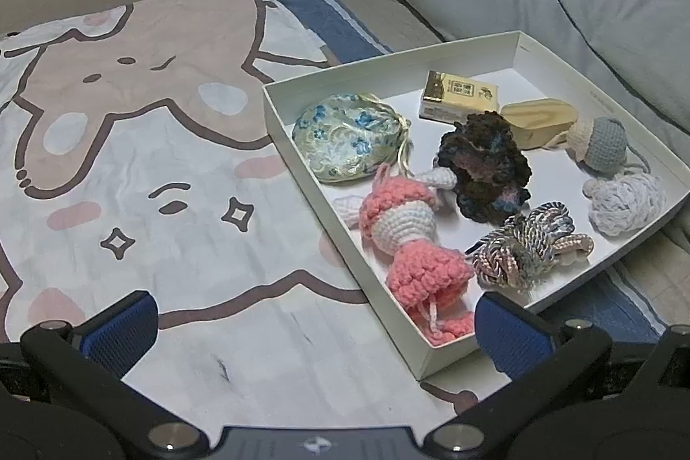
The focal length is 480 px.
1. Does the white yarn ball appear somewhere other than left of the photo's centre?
yes
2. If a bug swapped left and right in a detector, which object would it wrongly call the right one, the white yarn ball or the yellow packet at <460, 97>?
the yellow packet
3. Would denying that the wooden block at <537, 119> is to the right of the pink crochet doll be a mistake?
yes
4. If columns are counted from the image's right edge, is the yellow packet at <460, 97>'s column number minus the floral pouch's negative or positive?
negative
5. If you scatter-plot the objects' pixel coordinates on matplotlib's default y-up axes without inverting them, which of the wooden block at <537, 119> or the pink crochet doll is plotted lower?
the wooden block
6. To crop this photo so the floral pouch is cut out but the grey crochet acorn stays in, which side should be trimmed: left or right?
left
